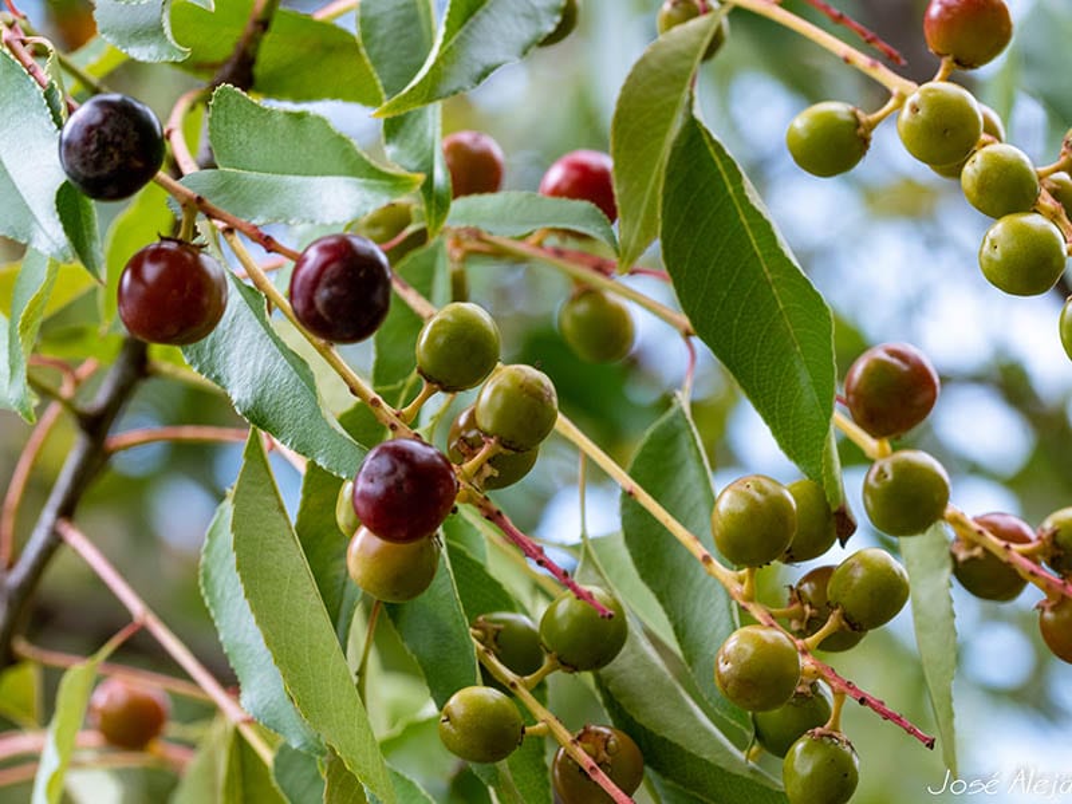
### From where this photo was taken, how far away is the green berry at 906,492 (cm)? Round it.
20 centimetres or so.

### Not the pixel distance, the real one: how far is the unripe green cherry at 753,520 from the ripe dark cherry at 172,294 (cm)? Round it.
About 6 centimetres.

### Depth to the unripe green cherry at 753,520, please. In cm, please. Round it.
I'd estimate 19 centimetres.

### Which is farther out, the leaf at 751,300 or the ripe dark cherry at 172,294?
The leaf lies farther out.

